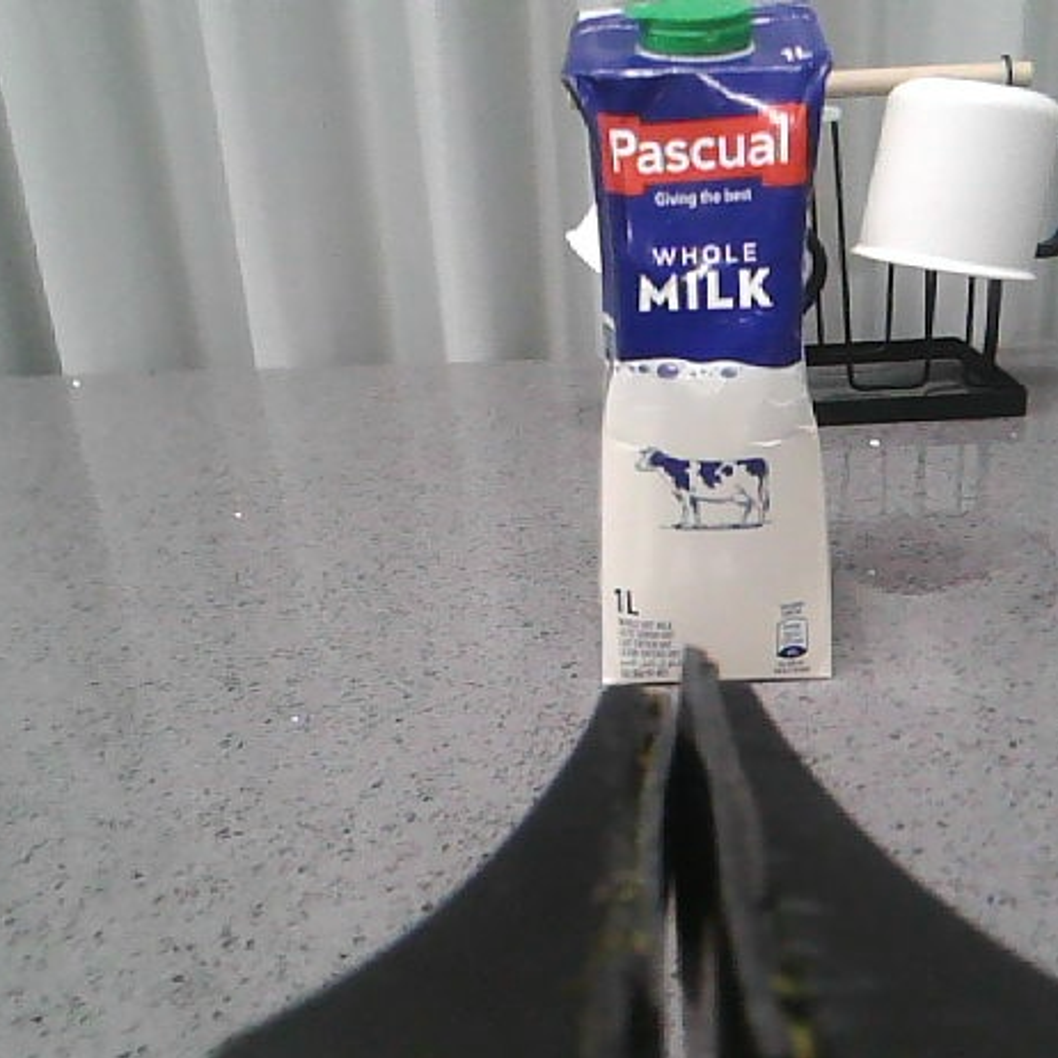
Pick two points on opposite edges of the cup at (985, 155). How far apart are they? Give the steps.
True size ≈ 8.7 cm
Opposite edges: (966, 273), (997, 85)
Apparent size = √((997 - 966)² + (273 - 85)²) = 191 px
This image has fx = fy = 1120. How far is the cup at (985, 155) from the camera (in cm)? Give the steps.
Distance from the camera = focal length × true size / apparent size = 1120 × 8.7 / 191 = 51.0 cm
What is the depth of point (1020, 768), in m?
0.317
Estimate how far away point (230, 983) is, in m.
0.253
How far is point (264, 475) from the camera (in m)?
0.572
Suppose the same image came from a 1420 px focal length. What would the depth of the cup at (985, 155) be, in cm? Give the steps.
Distance from the camera = focal length × true size / apparent size = 1420 × 8.7 / 191 = 64.7 cm
